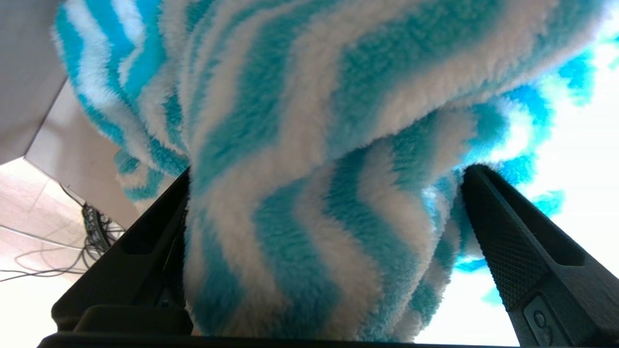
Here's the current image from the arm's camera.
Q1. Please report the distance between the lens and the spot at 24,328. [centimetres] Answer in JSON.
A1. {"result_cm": 135.8}

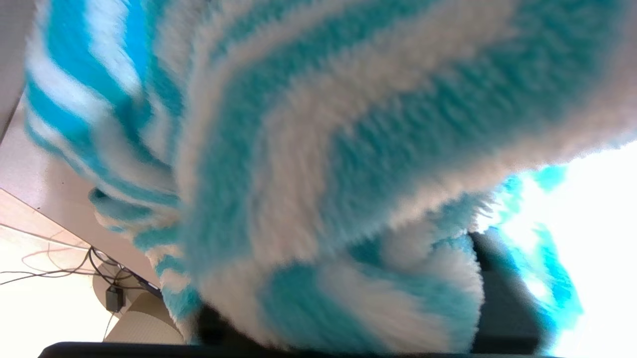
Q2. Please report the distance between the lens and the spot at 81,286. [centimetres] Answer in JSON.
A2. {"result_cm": 125.9}

